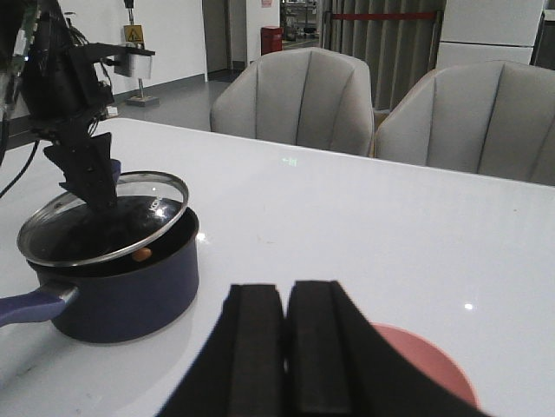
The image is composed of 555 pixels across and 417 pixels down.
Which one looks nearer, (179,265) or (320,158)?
(179,265)

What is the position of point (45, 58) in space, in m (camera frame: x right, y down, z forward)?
(-0.179, -0.109, 0.335)

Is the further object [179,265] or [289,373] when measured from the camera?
[179,265]

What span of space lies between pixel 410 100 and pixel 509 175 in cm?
29.6

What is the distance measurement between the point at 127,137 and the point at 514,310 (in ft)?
2.856

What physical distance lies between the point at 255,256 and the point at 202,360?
19.22 inches

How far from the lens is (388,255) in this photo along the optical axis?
0.569 m

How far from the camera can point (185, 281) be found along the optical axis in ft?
1.453

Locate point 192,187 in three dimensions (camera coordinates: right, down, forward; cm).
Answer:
(-14.8, -2.1, 76.8)

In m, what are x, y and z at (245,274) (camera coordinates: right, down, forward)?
(-0.036, 0.093, 0.526)

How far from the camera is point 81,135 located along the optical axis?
0.372 metres

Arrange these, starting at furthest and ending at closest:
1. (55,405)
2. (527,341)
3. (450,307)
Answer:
(450,307) → (527,341) → (55,405)

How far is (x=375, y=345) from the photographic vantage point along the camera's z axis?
80mm

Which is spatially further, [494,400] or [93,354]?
[93,354]

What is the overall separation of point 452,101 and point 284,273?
77.0 centimetres

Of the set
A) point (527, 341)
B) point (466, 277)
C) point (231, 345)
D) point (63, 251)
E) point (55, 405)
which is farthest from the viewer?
point (466, 277)

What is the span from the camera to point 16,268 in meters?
0.543

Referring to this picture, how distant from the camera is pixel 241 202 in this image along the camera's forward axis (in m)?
0.711

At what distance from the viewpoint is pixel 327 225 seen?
642mm

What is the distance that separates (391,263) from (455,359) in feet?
0.526

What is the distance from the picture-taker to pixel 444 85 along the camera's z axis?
1079mm

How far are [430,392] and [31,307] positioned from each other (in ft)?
1.177

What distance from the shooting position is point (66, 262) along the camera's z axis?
0.378 meters
